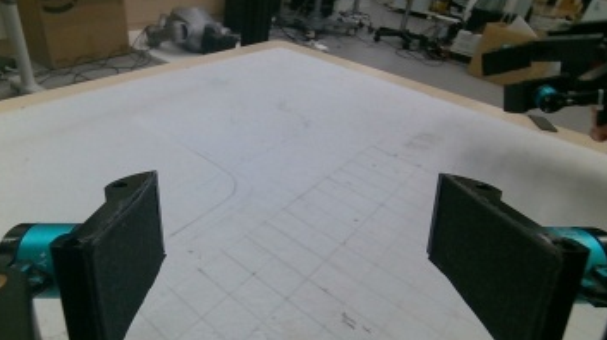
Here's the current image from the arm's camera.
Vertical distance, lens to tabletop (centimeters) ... 16.4
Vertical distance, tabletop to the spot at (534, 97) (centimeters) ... 8.0
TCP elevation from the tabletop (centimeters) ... 9.6
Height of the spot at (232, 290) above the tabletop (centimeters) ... 0.0
